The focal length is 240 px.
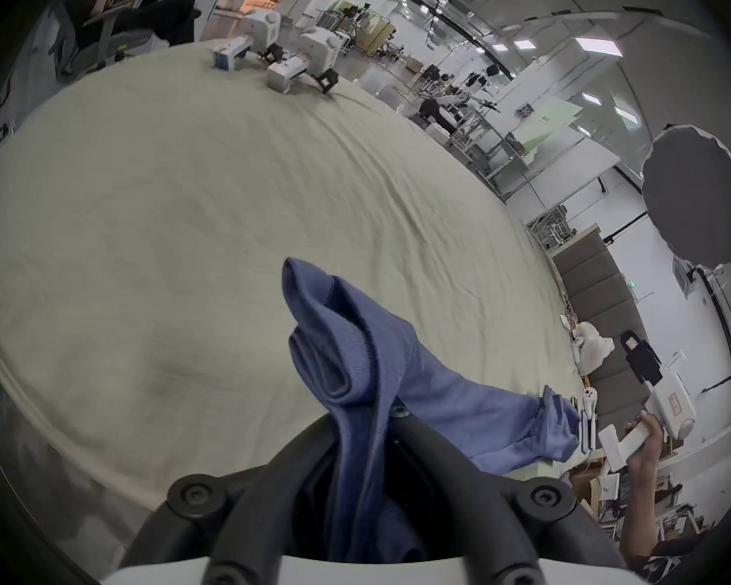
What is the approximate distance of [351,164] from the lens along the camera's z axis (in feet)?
1.285

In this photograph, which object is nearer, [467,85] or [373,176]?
[373,176]

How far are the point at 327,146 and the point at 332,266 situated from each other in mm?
257

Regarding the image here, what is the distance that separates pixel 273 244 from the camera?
232mm

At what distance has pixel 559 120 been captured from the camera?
2214 millimetres

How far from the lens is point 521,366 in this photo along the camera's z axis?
42.6cm

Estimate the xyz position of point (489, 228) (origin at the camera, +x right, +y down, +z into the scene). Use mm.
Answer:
(382, -198, 670)

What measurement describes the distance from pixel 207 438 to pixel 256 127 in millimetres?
404

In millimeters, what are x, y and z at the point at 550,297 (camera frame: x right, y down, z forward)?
(733, 20, 789)

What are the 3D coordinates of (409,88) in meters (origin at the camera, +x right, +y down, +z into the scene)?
(0.932, -4.520, 4.096)

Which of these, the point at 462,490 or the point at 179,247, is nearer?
the point at 462,490

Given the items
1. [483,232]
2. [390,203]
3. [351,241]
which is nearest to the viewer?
[351,241]

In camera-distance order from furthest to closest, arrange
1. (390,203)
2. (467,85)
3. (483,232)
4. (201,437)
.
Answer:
(467,85)
(483,232)
(390,203)
(201,437)

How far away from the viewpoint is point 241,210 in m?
0.227

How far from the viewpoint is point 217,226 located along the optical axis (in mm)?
205

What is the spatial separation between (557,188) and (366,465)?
345.1 centimetres

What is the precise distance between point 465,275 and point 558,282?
39.06 inches

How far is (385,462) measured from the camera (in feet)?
0.248

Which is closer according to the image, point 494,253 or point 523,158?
point 494,253

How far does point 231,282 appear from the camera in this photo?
192mm

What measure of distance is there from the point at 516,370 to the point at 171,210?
590mm

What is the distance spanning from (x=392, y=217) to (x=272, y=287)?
241 mm

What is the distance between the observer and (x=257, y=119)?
312 millimetres
